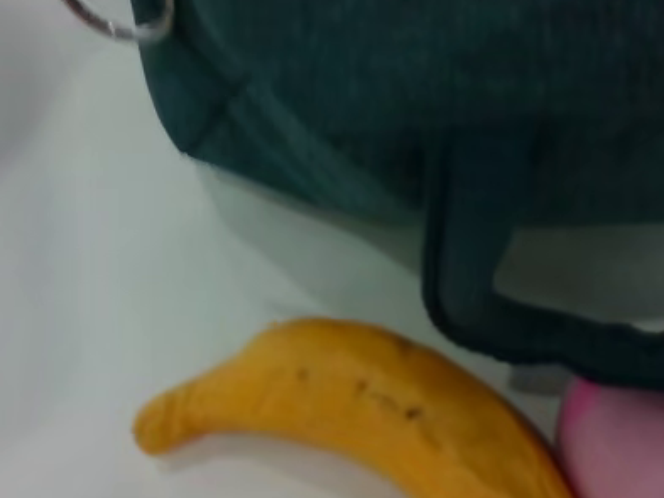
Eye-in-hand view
How far from the camera would you say pixel (286, 306) is? Report lengths in cm. Number only.
Answer:
31.0
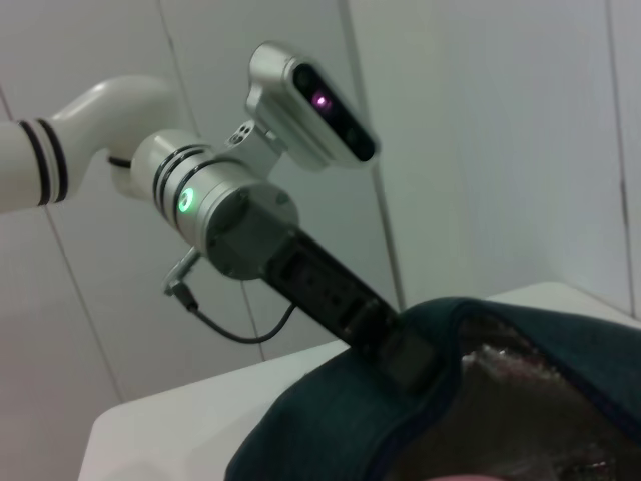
How far from the camera would you say pixel (79, 447) is? Report lengths in cm. Number only.
Answer:
151.8
